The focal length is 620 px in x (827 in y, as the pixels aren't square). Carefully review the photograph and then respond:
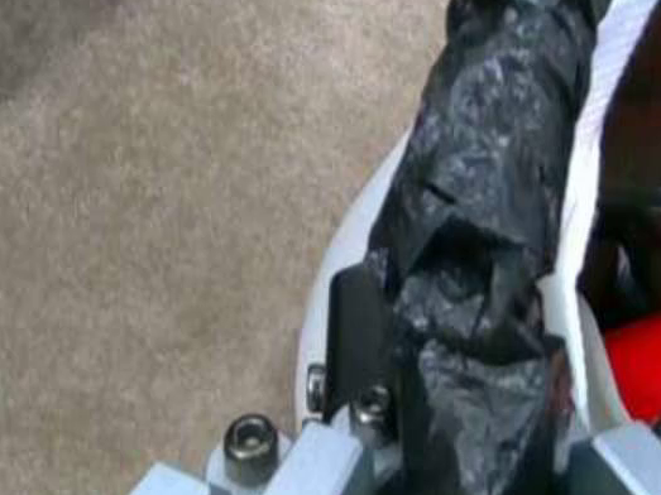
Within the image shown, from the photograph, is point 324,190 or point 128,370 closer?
point 128,370

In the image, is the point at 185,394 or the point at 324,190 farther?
the point at 324,190

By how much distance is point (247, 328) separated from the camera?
41.2 cm

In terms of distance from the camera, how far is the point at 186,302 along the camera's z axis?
409 millimetres

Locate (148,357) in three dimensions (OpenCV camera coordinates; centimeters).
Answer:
(-11.4, 5.2, 39.2)

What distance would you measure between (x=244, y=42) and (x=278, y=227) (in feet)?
0.399

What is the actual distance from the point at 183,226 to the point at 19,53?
0.149 metres

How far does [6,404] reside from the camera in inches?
14.45

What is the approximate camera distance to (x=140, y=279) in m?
0.407

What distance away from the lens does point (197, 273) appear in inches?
16.42

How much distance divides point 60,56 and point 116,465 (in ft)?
0.731

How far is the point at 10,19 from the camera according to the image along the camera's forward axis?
1.468 feet

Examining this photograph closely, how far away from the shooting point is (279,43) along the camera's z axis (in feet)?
1.610

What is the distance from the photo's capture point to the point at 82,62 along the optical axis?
1.471ft

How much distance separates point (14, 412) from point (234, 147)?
19.2 cm

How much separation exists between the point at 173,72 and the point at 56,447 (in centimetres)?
21.3

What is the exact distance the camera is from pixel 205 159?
445 millimetres

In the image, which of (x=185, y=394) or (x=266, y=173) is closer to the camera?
(x=185, y=394)

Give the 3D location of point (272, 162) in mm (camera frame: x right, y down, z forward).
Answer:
(-42, -47, 456)

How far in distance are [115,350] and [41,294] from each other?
5.3cm

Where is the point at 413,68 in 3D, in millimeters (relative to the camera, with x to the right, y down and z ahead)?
(70, -112, 513)
